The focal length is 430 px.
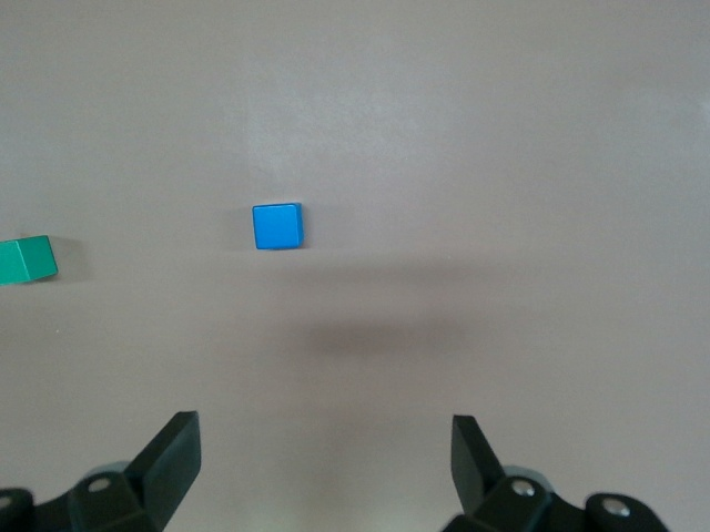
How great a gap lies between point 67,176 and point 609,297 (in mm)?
699

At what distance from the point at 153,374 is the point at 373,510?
0.361m

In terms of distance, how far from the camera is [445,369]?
22.40 inches

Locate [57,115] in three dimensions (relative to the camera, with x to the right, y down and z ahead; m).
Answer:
(-0.359, -0.182, 0.508)

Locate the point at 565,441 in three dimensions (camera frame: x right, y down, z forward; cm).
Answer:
(28.7, 24.1, 58.9)

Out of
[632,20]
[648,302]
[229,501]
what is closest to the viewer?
[632,20]

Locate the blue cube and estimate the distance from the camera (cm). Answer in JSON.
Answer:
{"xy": [275, 227], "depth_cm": 48.5}

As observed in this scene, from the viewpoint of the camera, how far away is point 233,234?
0.535 m

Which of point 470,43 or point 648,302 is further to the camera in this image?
point 648,302

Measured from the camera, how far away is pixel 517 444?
1.934 ft

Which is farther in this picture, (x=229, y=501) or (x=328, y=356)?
(x=229, y=501)

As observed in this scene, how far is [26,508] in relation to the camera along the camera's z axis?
105 mm

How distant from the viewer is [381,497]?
0.604 metres

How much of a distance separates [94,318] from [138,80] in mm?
304

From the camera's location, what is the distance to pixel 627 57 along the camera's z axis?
49.7 centimetres

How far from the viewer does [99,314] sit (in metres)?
0.554

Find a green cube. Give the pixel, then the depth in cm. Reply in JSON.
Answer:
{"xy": [28, 261], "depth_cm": 49.8}

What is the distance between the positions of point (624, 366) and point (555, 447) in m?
0.145

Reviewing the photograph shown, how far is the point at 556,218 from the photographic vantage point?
0.532m
